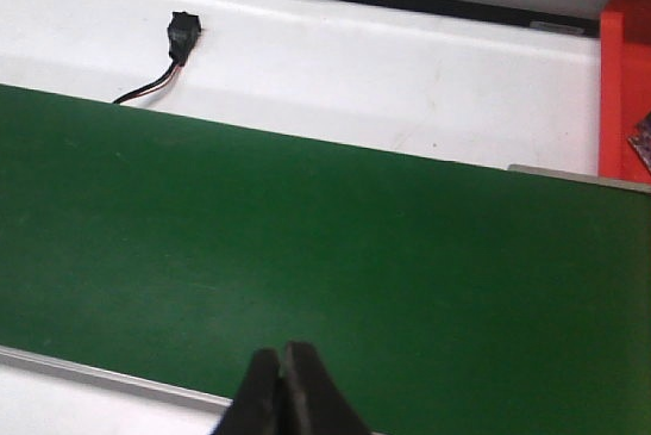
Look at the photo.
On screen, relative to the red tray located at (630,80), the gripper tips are lower.
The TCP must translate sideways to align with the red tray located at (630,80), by 24.1 cm right.
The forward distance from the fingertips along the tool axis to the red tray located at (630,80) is 33.0 cm.
